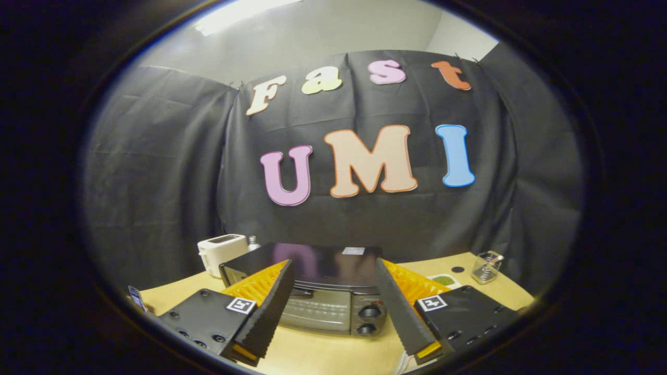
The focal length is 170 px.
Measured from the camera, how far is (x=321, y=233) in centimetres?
73.8

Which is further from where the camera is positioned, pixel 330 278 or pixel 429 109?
pixel 429 109

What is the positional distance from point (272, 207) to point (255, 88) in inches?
37.74

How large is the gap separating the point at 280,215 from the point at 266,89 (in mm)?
925

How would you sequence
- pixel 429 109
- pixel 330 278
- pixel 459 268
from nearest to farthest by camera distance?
pixel 330 278
pixel 459 268
pixel 429 109

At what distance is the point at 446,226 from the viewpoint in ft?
1.951

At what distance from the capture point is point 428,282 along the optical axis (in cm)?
9.0

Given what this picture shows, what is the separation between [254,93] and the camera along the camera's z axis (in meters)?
0.859

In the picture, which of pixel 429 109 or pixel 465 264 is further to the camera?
pixel 429 109

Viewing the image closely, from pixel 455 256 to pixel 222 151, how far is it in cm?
143.4

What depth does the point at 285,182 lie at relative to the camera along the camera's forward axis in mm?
781

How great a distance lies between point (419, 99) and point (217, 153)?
3.867ft

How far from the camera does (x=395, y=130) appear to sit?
24.80 inches

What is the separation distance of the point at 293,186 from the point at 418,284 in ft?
2.411

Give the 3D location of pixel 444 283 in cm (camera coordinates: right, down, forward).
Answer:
(34.0, 32.6, 39.4)

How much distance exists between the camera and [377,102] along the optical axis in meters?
0.649

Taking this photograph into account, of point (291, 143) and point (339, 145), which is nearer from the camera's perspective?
point (339, 145)

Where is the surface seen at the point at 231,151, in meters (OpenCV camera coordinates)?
(-0.647, -0.299, 0.859)

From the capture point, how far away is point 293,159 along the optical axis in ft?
2.511

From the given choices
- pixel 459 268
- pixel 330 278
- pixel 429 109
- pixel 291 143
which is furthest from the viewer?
pixel 291 143

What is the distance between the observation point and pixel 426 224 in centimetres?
62.0

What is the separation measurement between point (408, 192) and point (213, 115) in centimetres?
129.8

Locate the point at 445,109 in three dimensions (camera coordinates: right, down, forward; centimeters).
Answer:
(48.7, -44.1, 56.6)
